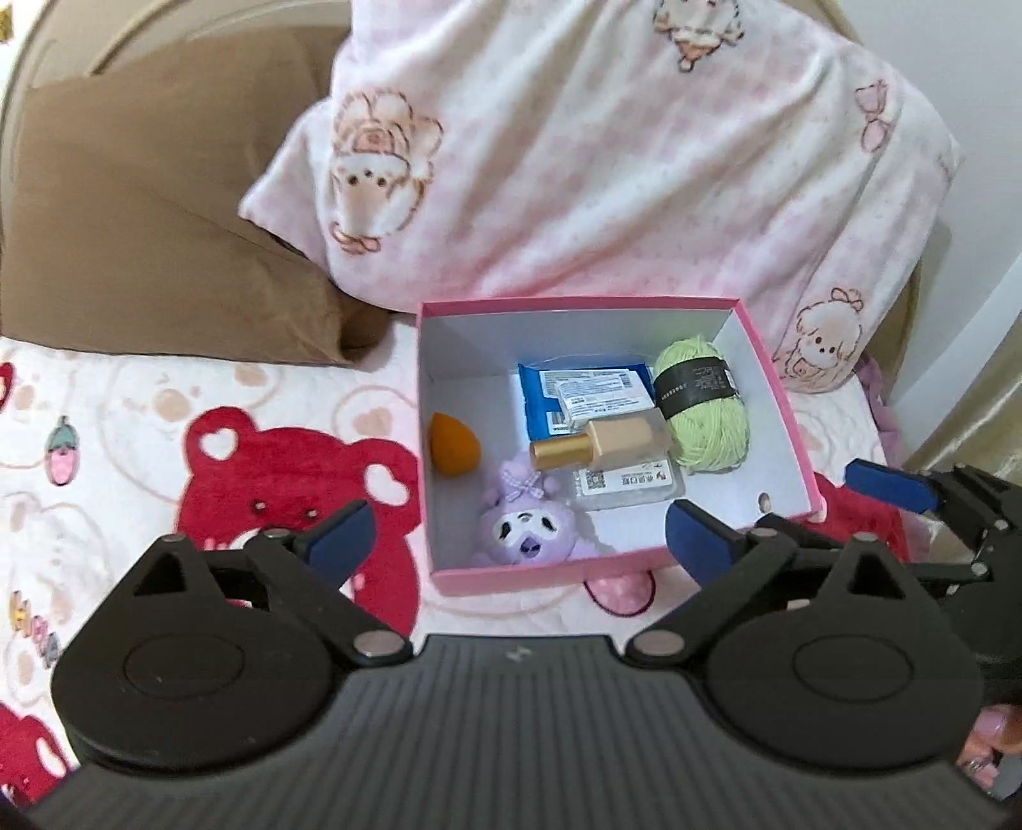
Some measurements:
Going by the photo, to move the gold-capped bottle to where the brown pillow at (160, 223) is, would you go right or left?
Left
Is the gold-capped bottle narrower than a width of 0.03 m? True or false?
False
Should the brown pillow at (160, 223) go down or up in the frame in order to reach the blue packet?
Down
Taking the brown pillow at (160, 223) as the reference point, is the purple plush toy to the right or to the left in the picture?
Right
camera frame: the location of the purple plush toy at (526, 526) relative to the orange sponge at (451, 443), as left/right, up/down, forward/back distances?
0.06 m right, 0.06 m down, 0.04 m back
